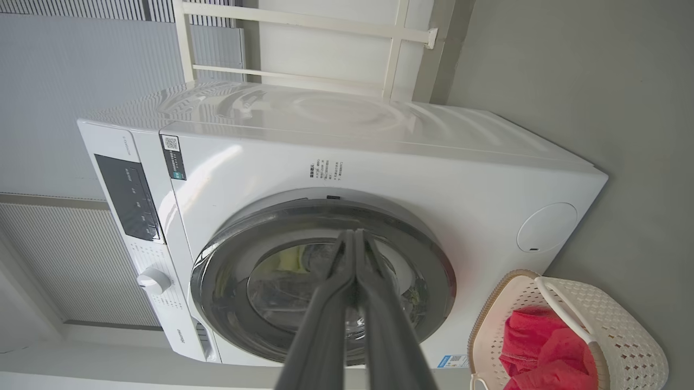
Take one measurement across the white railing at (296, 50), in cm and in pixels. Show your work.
Real size ≈ 72.5 cm
Edge pixels: (179, 50), (399, 50)
Size in the image = 399 − 179 = 220 px
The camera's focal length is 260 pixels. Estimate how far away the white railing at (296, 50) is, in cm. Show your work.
Distance = focal length × real size ÷ size in the image = 260 × 72.5 ÷ 220 = 85.7 cm
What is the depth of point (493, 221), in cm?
41.6
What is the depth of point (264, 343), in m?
0.541
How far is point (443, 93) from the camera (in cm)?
93.2
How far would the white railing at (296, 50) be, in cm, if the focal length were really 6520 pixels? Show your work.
Distance = focal length × real size ÷ size in the image = 6520 × 72.5 ÷ 220 = 2148.6 cm
